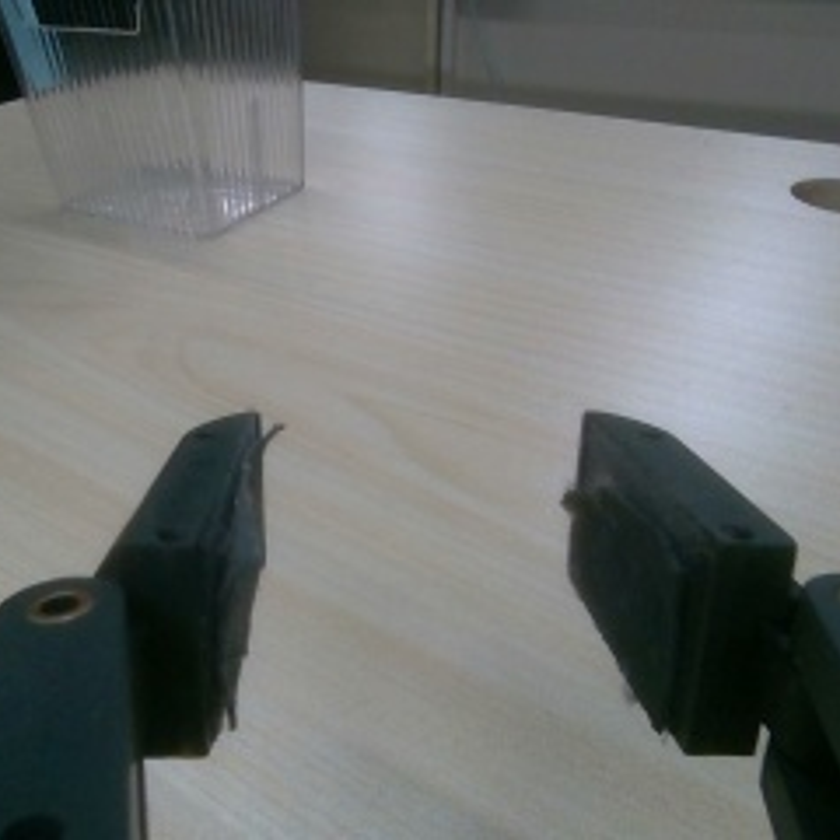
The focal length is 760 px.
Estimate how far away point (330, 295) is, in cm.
29.5
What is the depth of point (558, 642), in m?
0.164
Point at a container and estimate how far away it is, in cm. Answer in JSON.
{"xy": [159, 78], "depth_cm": 30.0}
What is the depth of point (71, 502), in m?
0.207
